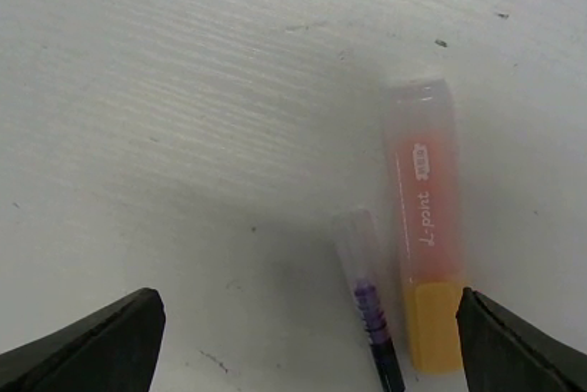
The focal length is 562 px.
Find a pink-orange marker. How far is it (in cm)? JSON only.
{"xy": [425, 248], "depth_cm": 20.9}
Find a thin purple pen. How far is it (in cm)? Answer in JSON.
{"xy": [389, 352], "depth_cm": 23.4}
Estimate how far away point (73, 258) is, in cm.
23.3
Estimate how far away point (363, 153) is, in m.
0.21
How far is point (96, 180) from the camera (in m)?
0.22
